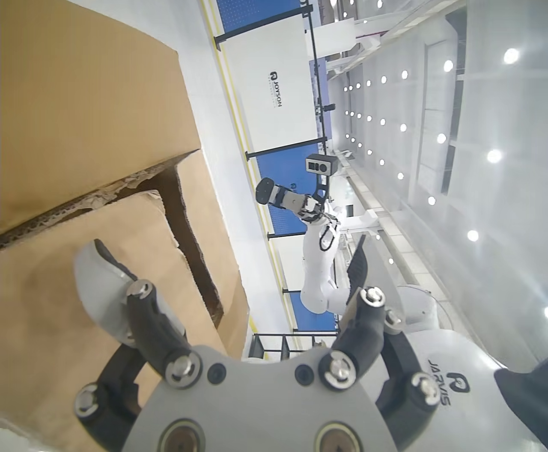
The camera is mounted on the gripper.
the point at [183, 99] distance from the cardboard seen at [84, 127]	6.0 inches.
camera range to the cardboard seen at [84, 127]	5.0 inches.
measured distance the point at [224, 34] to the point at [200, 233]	121.4 inches.
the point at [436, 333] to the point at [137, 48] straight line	24.9 inches.
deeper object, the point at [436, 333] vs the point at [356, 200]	The point at [356, 200].
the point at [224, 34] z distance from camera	89.9 inches.
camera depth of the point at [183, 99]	9.7 inches.
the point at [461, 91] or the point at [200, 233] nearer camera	The point at [200, 233].
